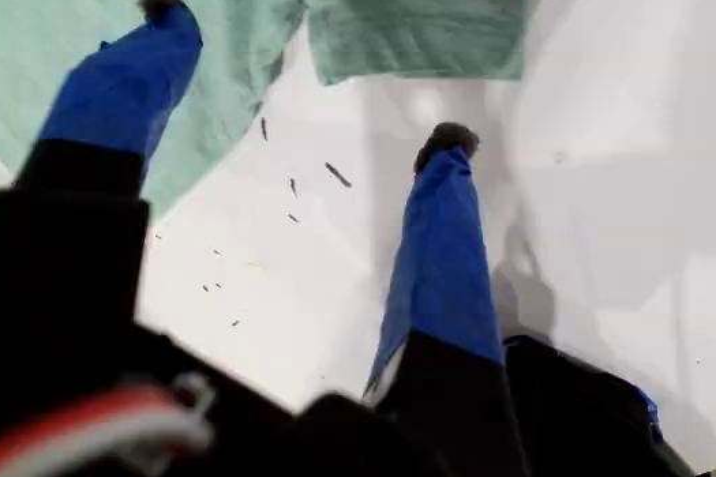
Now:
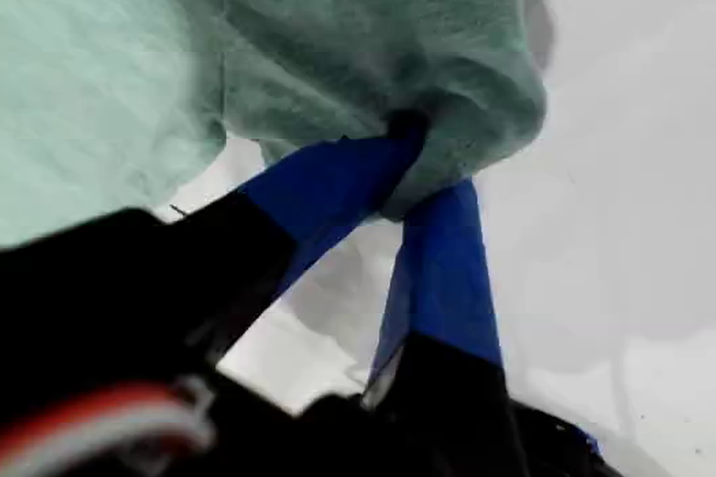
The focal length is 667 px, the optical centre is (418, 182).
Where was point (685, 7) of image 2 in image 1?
out of view
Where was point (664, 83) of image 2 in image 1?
out of view
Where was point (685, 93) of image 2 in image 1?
out of view
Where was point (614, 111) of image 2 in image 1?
out of view
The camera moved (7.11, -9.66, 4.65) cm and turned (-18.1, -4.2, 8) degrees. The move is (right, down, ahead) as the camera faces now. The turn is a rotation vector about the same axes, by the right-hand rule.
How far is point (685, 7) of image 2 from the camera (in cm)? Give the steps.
In image 1: out of view, so can't triangulate
Estimated depth ≈ 11.8 cm
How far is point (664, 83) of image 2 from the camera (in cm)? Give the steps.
In image 1: out of view, so can't triangulate
Estimated depth ≈ 13.2 cm
